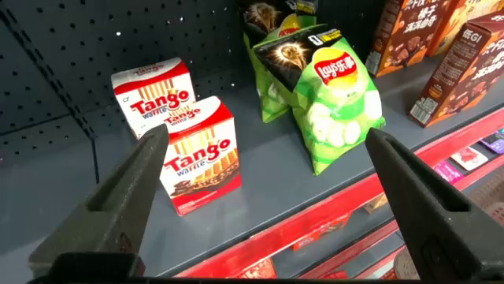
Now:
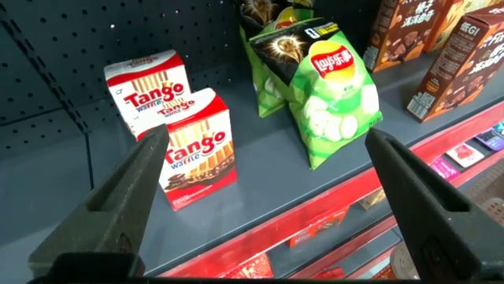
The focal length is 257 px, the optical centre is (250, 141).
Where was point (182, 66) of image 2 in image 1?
[187, 74]
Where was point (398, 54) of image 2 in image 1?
[401, 59]
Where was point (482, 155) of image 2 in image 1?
[486, 158]
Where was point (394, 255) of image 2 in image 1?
[397, 261]
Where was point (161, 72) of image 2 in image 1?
[167, 80]
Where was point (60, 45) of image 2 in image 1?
[68, 54]
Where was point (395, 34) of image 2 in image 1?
[398, 39]
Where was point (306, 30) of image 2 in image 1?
[309, 37]
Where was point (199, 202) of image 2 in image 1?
[204, 207]
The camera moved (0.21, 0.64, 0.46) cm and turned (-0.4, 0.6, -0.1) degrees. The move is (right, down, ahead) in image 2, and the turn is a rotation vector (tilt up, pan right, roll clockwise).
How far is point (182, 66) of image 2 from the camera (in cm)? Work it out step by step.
In image 1: (187, 74)
Lens distortion: small
With the camera's turn undone = (187, 74) rotated by (0.4, -0.6, 0.1) degrees = (184, 72)
Shift in y = 72 − 66 = 6 px, too small to triangulate
Estimated depth ≈ 34.9 cm
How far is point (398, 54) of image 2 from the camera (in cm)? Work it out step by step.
In image 1: (401, 59)
Lens distortion: small
With the camera's turn undone = (401, 59) rotated by (0.4, -0.6, 0.1) degrees = (398, 58)
Shift in y = 58 − 54 = 4 px, too small to triangulate
Estimated depth ≈ 53.2 cm
